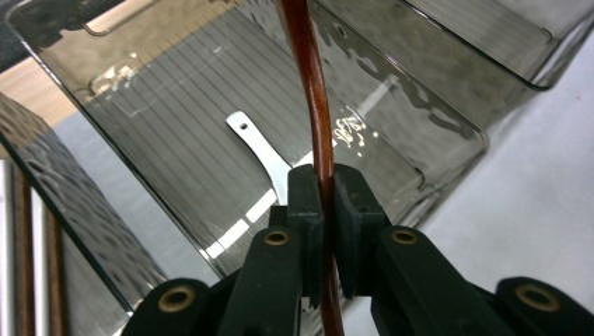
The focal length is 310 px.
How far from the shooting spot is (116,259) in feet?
0.54

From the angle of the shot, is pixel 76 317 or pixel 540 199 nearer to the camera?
pixel 76 317

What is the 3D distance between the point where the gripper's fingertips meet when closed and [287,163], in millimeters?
127

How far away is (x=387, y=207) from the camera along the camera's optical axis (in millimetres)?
230

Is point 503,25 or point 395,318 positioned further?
point 503,25

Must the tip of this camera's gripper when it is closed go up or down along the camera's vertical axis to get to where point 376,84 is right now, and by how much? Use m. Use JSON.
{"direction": "up", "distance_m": 0.066}

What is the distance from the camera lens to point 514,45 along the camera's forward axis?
11.05 inches

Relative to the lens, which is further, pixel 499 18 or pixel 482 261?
pixel 499 18

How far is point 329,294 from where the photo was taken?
90 mm

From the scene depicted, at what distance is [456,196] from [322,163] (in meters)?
0.19

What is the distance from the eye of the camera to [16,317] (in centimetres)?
19.8

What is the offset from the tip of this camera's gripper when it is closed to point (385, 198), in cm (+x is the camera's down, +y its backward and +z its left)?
(1.5, -11.9, -5.8)

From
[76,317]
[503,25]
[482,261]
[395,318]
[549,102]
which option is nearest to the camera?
[395,318]

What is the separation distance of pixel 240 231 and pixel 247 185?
3.5cm

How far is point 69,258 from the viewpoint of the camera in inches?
8.33

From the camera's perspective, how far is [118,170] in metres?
0.23

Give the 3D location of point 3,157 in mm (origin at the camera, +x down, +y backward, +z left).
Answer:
(-9, -233, 226)

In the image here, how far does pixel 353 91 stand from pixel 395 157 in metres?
0.06

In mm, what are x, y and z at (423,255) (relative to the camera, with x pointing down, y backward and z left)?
(18, -63, -26)

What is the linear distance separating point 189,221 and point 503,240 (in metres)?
0.23

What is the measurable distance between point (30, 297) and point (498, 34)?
43.3 cm

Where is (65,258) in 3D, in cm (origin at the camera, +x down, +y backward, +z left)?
(6.3, -21.2, 16.3)

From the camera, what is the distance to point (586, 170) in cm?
24.6

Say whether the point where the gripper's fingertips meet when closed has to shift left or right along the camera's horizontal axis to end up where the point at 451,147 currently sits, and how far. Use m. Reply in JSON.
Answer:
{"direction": "right", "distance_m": 0.088}

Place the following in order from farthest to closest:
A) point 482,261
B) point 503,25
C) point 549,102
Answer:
point 503,25, point 549,102, point 482,261

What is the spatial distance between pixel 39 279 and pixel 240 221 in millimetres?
138

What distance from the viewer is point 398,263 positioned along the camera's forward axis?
61 mm
